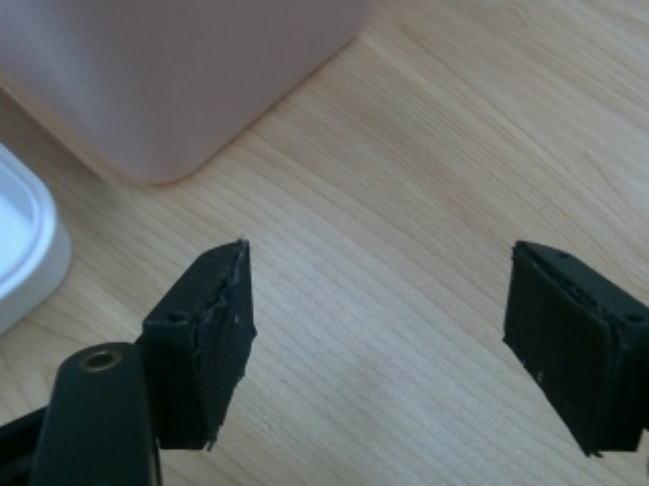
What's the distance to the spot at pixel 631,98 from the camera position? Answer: 231 mm.
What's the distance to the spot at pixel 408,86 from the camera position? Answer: 215 mm.
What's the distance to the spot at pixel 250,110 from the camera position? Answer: 185 mm.
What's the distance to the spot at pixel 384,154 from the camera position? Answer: 198 mm.
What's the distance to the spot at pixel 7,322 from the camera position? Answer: 148 mm.
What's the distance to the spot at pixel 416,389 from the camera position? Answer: 161 mm.
